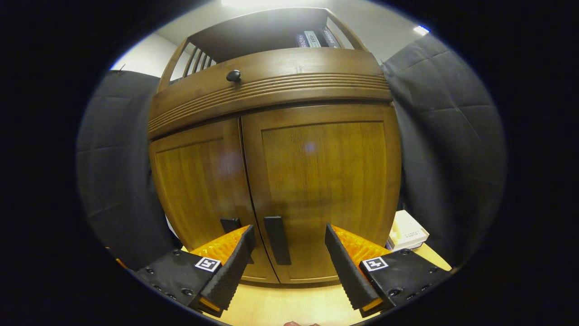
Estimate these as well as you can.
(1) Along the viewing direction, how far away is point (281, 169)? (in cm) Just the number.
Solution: 23.7
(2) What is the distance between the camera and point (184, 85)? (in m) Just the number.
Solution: 0.210
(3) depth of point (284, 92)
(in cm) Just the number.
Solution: 21.0
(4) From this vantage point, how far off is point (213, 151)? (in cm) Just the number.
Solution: 23.6
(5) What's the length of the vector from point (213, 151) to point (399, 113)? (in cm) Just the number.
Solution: 114.7
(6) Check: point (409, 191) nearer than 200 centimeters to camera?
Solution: yes
